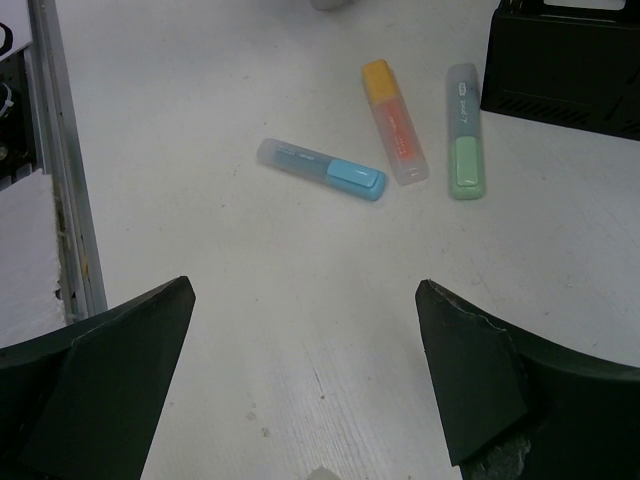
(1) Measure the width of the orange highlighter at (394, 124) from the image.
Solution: Roughly 0.024 metres.
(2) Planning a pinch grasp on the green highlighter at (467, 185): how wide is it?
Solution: Roughly 0.022 metres.
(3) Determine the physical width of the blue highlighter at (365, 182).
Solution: Roughly 0.022 metres.
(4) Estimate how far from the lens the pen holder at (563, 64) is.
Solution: Roughly 0.243 metres.
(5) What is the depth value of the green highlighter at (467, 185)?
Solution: Roughly 0.280 metres.
